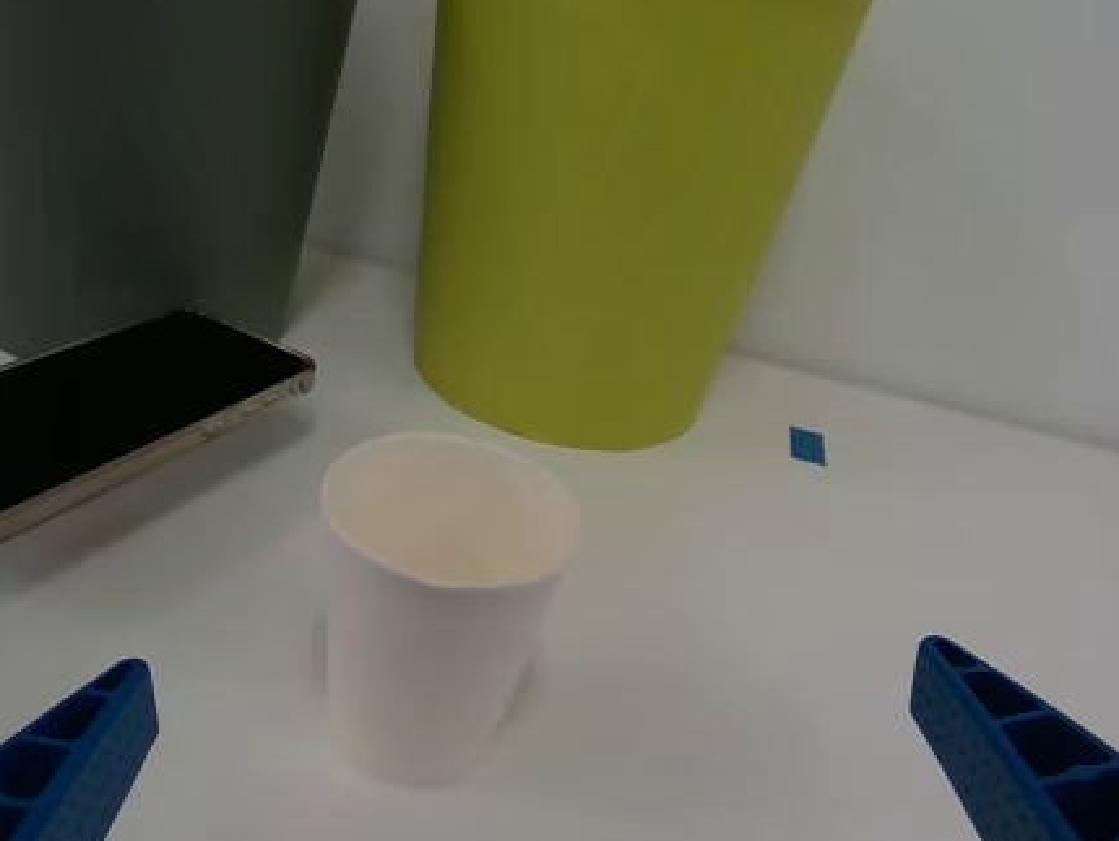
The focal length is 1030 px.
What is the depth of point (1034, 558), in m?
0.487
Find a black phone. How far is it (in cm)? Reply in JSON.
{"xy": [94, 412], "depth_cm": 36.3}
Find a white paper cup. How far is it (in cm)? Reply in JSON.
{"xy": [443, 600], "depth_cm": 25.1}
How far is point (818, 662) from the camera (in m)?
0.383
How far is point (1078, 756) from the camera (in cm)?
11.7
